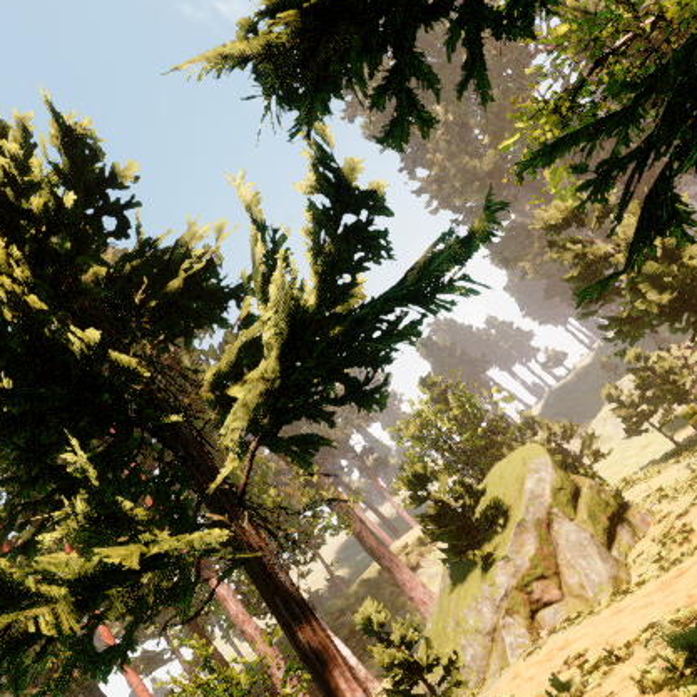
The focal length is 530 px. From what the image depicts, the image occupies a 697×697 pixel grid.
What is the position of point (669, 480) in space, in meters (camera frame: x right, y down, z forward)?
(13.04, 5.61, 23.26)

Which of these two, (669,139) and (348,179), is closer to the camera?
(669,139)

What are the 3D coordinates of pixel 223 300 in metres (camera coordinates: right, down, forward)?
(-1.93, -0.70, 8.05)

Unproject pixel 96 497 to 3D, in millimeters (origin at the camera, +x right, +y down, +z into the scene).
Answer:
(-1787, 1052, 3495)

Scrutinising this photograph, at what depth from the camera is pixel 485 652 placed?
15.4 meters

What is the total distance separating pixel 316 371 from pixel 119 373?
9.19ft

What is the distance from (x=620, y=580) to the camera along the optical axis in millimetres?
15339

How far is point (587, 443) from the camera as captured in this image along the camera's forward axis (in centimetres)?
4049

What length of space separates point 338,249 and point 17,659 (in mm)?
4001

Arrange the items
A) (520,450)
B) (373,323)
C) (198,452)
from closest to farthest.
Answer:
1. (373,323)
2. (198,452)
3. (520,450)

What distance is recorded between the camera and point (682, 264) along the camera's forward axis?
2575 centimetres

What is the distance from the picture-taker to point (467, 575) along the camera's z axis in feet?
59.3

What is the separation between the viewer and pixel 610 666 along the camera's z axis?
27.8ft

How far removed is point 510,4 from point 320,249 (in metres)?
1.87

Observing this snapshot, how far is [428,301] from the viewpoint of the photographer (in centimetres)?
470

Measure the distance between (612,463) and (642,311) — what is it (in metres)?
29.7

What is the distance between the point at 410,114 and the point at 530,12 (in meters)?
0.78

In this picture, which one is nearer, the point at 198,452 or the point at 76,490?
the point at 198,452

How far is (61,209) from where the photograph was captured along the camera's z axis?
18.0ft

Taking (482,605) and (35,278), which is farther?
(482,605)

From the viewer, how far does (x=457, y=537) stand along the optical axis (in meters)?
19.0

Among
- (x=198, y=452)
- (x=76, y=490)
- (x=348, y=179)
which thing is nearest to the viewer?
(x=348, y=179)

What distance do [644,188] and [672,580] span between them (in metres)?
58.7
